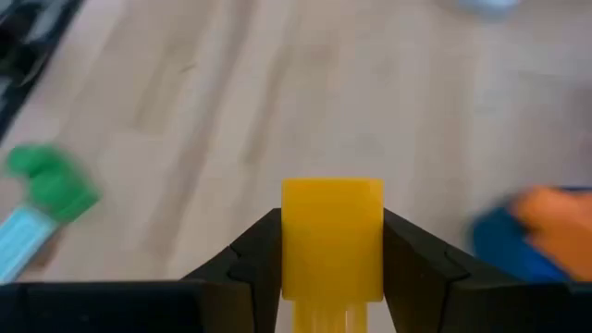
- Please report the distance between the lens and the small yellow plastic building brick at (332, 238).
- Roughly 88 millimetres.
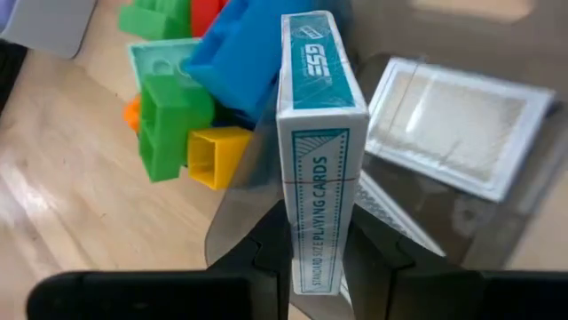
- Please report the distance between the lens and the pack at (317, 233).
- Roughly 82 millimetres.
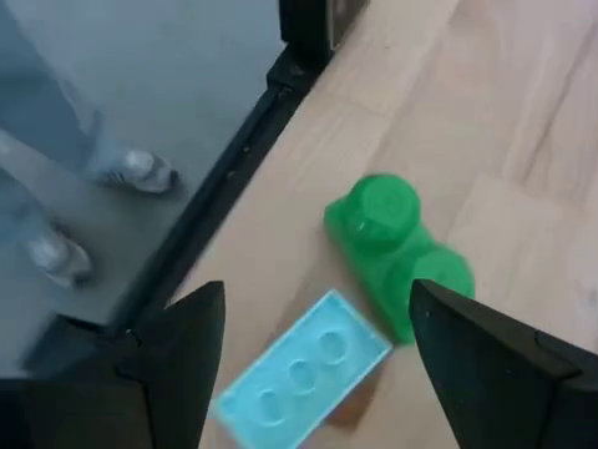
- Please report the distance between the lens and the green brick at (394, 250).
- Roughly 147 millimetres.
